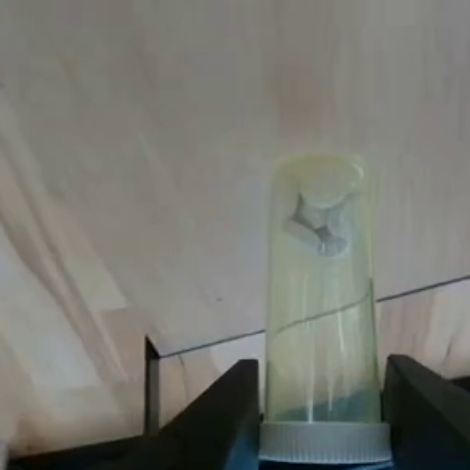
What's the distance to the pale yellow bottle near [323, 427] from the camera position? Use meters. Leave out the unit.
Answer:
0.09
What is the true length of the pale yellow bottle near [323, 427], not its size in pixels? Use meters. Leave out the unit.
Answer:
0.06
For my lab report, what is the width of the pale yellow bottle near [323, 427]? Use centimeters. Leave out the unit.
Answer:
2
